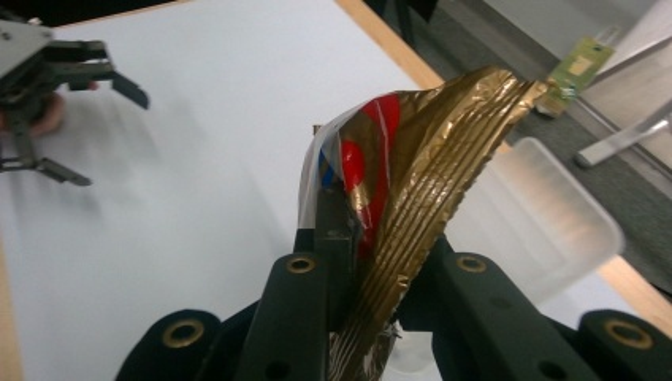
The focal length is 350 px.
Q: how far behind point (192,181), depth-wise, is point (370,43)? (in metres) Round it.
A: Around 0.15 m deeper.
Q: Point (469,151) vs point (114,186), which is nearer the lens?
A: The closer one is point (469,151).
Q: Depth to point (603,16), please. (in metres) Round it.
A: It's 1.24 m away.
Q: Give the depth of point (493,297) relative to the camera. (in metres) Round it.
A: Approximately 0.06 m.
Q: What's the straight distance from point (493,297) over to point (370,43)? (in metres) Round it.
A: They're about 0.52 m apart.
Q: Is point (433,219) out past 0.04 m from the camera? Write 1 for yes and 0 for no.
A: 1
